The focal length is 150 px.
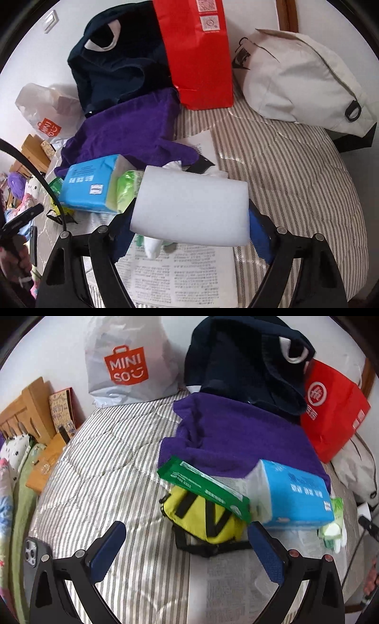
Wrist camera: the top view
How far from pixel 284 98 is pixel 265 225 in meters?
0.210

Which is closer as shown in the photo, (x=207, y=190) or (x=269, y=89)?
(x=207, y=190)

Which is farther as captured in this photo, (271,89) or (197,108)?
(197,108)

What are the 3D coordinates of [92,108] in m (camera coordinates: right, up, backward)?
(-0.309, 0.163, -0.355)

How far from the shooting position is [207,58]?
0.202m

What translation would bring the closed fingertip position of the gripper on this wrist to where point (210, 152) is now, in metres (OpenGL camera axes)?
(0.028, 0.051, -0.099)

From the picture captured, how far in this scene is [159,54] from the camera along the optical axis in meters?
0.306

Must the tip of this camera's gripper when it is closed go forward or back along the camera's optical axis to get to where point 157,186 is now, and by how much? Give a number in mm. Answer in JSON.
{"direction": "back", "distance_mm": 34}

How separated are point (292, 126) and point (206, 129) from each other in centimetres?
17.2

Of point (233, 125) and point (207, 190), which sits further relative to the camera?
point (233, 125)

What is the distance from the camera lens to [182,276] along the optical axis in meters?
0.135

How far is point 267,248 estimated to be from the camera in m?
0.061

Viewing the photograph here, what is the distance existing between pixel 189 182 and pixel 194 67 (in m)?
0.218

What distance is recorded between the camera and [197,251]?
0.499 feet

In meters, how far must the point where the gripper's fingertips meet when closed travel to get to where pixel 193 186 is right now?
0.038

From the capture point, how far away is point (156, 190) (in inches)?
3.70

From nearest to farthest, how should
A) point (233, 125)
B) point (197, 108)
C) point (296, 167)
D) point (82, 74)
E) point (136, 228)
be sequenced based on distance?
point (136, 228) → point (296, 167) → point (233, 125) → point (197, 108) → point (82, 74)

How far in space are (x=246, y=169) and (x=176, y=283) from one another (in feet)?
0.600

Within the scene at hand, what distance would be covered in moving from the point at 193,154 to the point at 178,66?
0.534 feet

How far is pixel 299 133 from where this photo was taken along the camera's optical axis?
21.5cm

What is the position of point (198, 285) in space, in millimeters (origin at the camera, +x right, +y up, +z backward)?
(7, -146, -124)

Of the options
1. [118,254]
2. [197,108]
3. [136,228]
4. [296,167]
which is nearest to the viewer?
[118,254]

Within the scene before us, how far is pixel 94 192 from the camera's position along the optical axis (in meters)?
0.169

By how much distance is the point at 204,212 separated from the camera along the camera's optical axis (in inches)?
3.49

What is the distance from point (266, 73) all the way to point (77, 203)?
1.237 ft

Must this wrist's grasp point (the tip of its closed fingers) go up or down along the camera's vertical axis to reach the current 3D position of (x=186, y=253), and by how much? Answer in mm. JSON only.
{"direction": "down", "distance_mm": 76}

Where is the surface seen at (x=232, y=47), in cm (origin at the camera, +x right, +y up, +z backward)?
(12.8, 36.1, -34.7)
